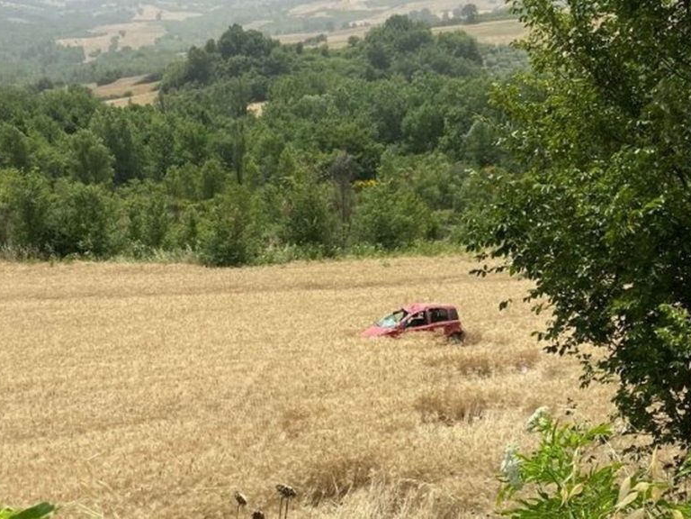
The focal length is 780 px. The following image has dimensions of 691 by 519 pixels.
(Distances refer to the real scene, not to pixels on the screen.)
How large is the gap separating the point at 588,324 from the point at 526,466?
14.4ft

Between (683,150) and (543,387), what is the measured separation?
358 inches

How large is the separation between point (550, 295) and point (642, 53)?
238cm

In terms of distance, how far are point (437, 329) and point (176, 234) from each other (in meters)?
32.9

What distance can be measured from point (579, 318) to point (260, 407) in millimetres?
8617

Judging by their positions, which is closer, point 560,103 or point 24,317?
point 560,103

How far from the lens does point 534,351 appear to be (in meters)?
18.1

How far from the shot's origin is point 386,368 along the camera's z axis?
17024 millimetres

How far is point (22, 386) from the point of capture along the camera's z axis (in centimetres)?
1730

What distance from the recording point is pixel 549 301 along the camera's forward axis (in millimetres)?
7811

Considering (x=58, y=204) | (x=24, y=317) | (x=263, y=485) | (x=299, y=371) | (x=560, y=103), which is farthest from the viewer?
(x=58, y=204)

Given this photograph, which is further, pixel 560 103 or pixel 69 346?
pixel 69 346

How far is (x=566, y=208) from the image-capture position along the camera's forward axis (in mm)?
7116

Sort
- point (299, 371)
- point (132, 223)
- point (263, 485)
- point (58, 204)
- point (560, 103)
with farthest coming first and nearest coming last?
point (132, 223)
point (58, 204)
point (299, 371)
point (263, 485)
point (560, 103)

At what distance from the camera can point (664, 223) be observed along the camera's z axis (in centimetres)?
601

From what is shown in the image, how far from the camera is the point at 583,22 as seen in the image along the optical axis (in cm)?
712

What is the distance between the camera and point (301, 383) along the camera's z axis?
1626 cm

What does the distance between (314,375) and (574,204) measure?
419 inches

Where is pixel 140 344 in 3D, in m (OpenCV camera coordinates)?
(-5.68, 2.36, 21.85)

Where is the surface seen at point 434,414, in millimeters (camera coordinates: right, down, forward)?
(1519, 2657, 13235)

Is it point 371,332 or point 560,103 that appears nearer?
point 560,103

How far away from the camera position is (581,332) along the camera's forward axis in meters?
7.29

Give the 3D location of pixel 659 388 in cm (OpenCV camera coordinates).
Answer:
(265, 109, 645)
